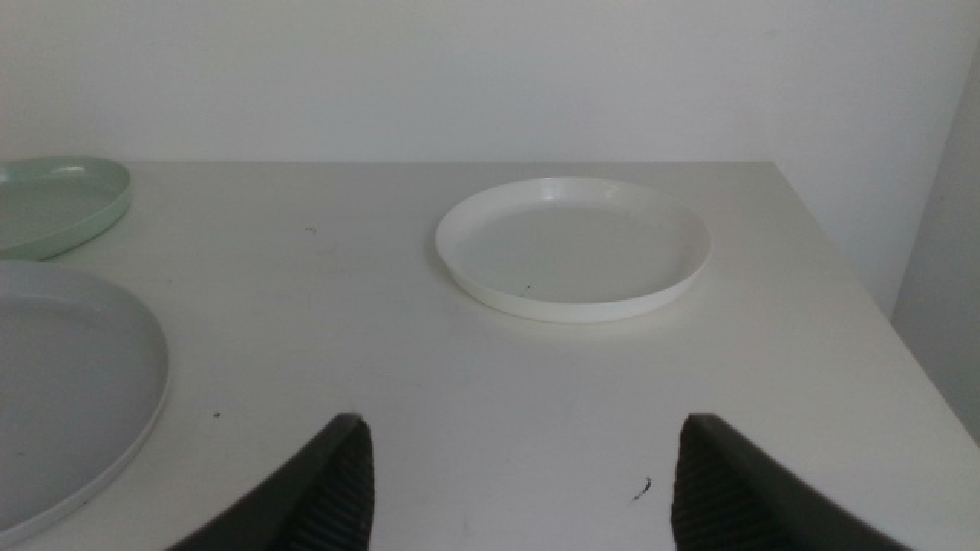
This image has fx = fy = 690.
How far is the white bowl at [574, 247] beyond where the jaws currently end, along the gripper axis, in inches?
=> 14.3
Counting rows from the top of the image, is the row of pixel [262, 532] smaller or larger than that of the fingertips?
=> larger
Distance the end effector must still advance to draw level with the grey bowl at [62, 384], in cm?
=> 22.6
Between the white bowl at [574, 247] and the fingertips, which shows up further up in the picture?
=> the white bowl at [574, 247]
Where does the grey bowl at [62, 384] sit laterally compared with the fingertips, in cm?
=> left by 23.6
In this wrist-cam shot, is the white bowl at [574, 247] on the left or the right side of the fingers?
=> right
